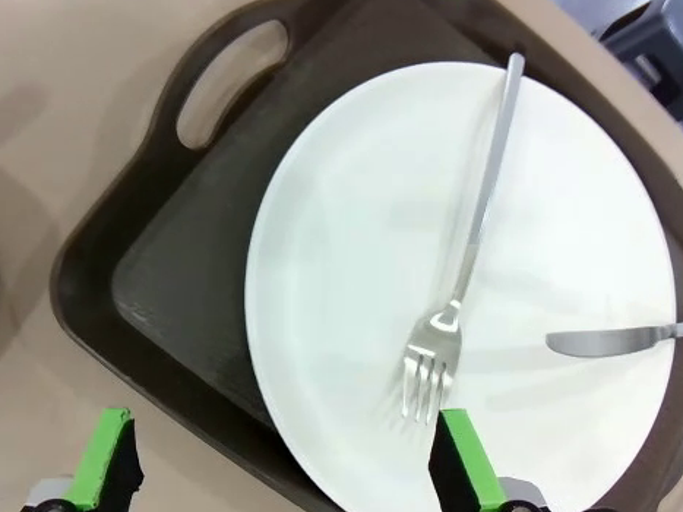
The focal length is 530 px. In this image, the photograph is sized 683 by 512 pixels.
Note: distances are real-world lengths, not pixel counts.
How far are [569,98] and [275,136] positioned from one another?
182 mm

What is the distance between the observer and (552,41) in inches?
13.00

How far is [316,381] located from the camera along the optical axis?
23.4cm

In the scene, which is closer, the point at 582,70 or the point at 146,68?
the point at 146,68

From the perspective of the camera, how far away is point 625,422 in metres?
0.27

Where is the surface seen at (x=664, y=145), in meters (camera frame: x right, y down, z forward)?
(0.243, -0.084, 0.342)

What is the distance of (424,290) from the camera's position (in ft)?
0.85

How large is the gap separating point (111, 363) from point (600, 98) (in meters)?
0.31

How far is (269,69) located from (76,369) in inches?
7.29

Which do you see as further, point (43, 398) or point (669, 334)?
point (669, 334)

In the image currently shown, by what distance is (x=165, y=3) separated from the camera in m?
0.27

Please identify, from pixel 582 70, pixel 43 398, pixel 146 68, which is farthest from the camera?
pixel 582 70

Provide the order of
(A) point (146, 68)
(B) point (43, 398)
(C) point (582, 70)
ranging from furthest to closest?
(C) point (582, 70)
(A) point (146, 68)
(B) point (43, 398)

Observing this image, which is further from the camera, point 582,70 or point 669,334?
point 582,70

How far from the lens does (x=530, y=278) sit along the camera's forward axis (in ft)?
0.90

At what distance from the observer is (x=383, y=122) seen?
0.855ft

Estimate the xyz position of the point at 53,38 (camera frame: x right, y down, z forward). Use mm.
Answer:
(-159, -125, 251)

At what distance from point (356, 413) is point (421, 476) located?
0.05 m

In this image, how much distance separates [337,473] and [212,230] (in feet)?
0.42

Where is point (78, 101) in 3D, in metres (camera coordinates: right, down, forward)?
(-0.138, -0.084, 0.250)

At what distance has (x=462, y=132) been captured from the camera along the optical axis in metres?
0.27

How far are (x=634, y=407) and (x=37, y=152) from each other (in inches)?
14.23

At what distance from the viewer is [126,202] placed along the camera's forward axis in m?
0.23
